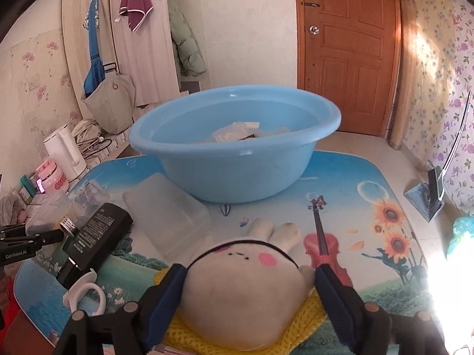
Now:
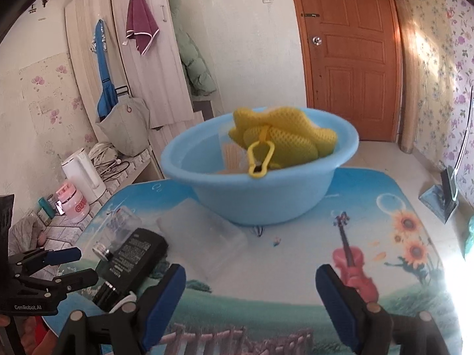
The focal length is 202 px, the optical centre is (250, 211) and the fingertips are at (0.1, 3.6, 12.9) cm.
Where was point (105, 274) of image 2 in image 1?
[69, 250]
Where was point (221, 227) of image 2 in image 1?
[185, 203]
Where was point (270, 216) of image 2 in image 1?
[239, 194]
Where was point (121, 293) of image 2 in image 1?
[83, 270]
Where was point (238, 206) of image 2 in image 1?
[204, 180]
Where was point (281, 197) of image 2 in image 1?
[251, 171]
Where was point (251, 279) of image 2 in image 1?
[211, 260]
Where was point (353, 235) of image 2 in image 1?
[329, 221]
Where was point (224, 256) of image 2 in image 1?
[185, 235]
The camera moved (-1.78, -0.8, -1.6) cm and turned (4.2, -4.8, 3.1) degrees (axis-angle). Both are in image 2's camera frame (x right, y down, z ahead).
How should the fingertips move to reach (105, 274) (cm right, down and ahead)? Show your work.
In image 1: (69, 250)
Lens distortion: too large to triangulate
Estimated depth ≈ 18.9 cm
Right of the camera ≈ -17.6 cm
Down from the camera ≈ 7.5 cm
From the fingertips = (right, down, depth) − fingertips = (-17.6, 7.5, 18.9) − (0.1, 3.6, 12.9) = (-17.7, 3.9, 6.0) cm
Would closing now pinch that exact spot? no
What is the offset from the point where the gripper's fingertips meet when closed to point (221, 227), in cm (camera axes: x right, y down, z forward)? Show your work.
In image 1: (185, 203)
Lens distortion: too large to triangulate
Estimated depth ≈ 21.2 cm
Right of the camera = (x − centre x) × depth / focal length = (221 − 250) × 21.2 / 202 = -3.0 cm
Down from the camera = (y − centre y) × depth / focal length = (227 − 211) × 21.2 / 202 = 1.7 cm
From the fingertips = (right, down, depth) − fingertips = (-3.0, 1.7, 21.2) − (0.1, 3.6, 12.9) = (-3.1, -1.9, 8.3) cm
Would closing now pinch that exact spot? no
